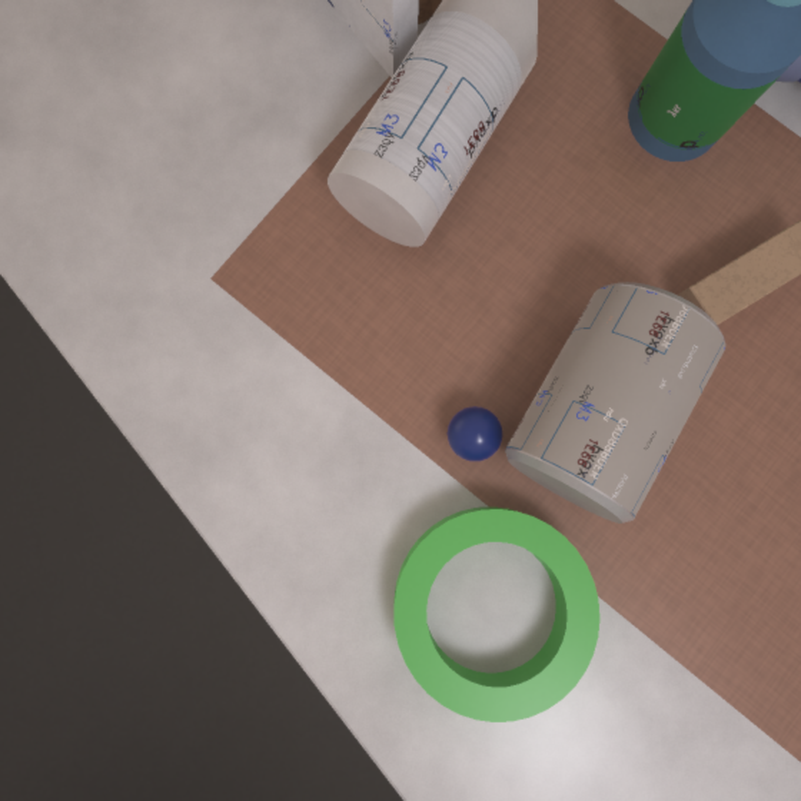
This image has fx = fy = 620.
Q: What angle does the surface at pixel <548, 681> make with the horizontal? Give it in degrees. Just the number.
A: 0
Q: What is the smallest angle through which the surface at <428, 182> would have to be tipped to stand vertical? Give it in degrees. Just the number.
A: 48
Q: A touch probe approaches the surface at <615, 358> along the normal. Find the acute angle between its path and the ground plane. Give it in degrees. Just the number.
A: 63
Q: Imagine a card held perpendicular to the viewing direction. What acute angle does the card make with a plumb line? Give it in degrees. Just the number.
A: 83
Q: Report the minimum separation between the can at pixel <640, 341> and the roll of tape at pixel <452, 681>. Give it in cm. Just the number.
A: 2
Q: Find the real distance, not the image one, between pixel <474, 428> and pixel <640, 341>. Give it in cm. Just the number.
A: 10
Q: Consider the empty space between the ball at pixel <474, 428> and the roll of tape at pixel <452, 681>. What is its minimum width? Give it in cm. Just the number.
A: 3
